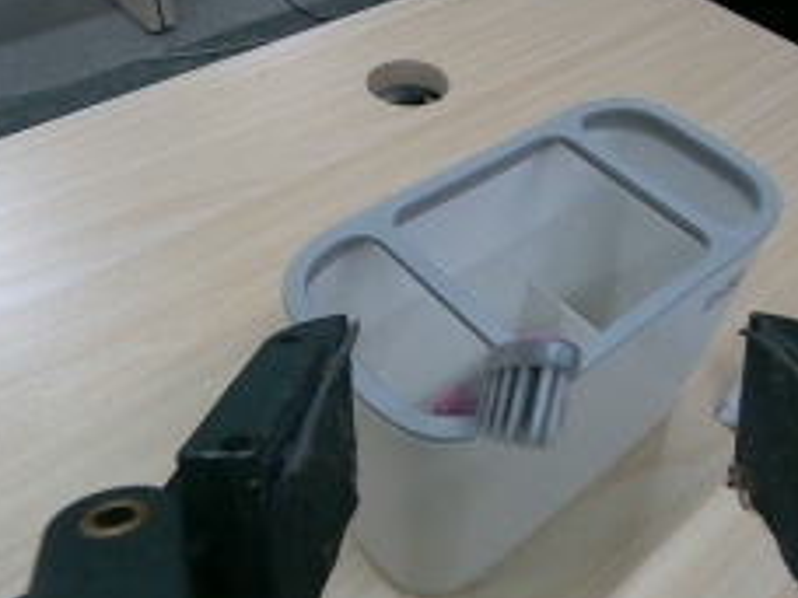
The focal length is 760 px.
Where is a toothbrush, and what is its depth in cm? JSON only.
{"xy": [530, 386], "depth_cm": 16.8}
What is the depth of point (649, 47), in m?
0.505
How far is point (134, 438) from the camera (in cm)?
28.5
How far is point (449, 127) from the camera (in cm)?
43.2
